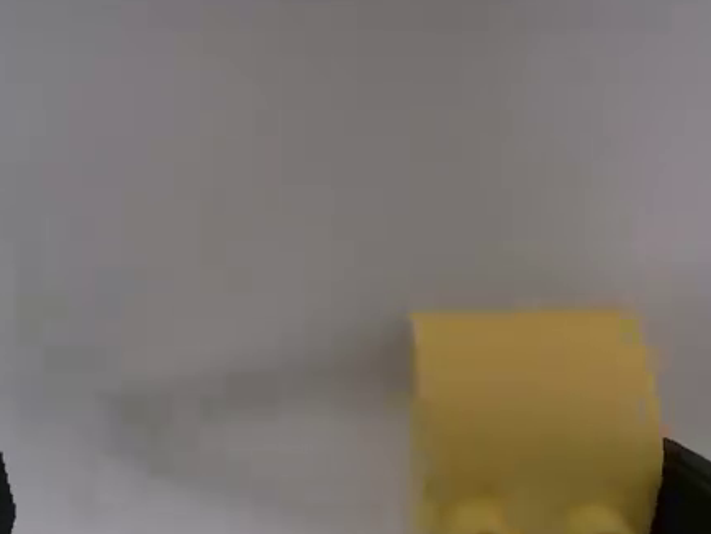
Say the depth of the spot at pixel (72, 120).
8.8 cm
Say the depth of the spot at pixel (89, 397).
10.8 cm
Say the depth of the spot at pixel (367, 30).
8.4 cm
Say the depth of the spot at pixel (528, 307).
10.1 cm
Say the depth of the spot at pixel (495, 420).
8.6 cm
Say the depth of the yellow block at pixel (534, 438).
8.6 cm
